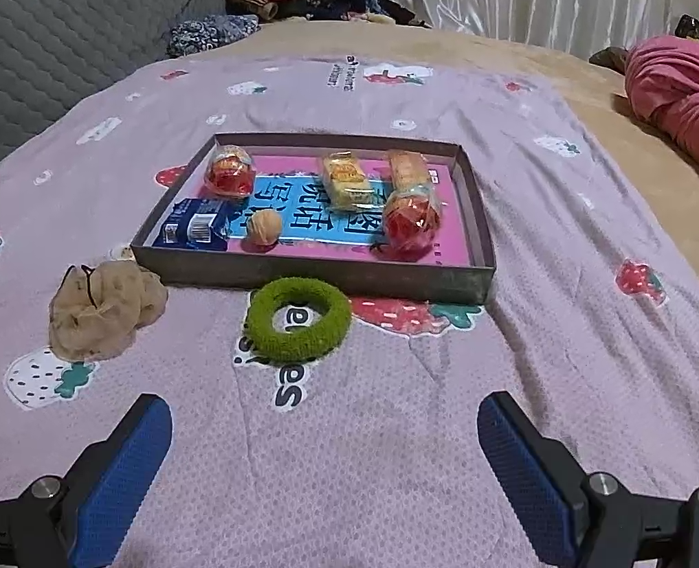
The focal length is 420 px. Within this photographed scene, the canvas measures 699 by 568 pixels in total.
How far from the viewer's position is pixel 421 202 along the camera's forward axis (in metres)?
0.337

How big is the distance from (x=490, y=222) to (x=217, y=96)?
1.676 feet

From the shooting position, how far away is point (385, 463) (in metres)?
0.215

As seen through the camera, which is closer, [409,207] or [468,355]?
[468,355]

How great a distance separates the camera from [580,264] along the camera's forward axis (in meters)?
0.351

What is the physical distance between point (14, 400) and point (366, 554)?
0.256 metres

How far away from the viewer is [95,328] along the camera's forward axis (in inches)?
10.19

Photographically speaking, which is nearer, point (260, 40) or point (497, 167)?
point (497, 167)

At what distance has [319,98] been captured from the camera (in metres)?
0.628

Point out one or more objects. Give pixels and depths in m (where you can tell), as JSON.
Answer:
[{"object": "shallow grey tray", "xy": [377, 274], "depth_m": 0.318}, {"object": "beige mesh scrunchie", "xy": [104, 313]}, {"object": "green fuzzy ring", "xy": [297, 316]}, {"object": "small tan ball", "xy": [264, 227], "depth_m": 0.352}]

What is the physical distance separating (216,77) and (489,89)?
535mm

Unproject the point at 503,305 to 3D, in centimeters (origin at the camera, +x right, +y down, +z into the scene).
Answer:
(12.0, 1.7, 31.3)

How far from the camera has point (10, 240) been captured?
1.166 feet

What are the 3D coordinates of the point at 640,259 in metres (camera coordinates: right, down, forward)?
(0.298, -0.024, 0.358)

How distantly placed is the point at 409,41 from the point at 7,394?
51.20 inches

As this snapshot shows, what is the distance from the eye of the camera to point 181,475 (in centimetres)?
20.5

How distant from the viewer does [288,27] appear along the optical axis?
1.351m

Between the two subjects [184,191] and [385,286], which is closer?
[385,286]
